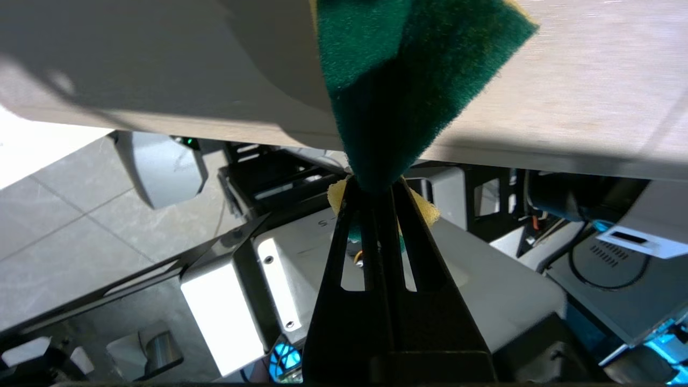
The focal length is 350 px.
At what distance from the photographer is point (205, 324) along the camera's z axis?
36.7cm

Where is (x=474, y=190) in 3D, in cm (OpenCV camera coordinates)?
(18.5, -1.3, 49.2)

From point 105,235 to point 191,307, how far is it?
3.954 feet

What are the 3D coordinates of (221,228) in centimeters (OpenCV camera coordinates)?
(-51.7, 12.1, 147.4)

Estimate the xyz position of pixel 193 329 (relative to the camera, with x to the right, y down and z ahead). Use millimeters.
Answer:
(-160, 138, 371)

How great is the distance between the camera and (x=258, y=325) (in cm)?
40.2

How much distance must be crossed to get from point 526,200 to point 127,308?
0.541 meters

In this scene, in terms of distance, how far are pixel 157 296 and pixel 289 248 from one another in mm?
137

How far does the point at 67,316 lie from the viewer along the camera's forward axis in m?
0.315

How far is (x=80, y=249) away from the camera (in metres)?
1.284

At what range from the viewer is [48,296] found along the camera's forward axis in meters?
1.289

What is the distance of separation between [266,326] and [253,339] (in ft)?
0.064

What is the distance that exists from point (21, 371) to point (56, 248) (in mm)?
1205

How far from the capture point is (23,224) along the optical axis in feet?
3.858

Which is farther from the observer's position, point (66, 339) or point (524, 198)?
point (524, 198)

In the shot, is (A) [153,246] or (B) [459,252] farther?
(A) [153,246]

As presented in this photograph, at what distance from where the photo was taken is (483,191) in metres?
0.516

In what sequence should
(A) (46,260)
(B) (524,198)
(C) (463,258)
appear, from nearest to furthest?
(C) (463,258)
(B) (524,198)
(A) (46,260)

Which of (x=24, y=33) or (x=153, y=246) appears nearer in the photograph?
(x=24, y=33)

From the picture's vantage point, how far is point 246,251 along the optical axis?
0.382 meters

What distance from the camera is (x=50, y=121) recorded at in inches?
9.09

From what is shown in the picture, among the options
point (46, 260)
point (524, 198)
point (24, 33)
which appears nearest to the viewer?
point (24, 33)

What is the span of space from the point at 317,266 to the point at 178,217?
1.248 metres
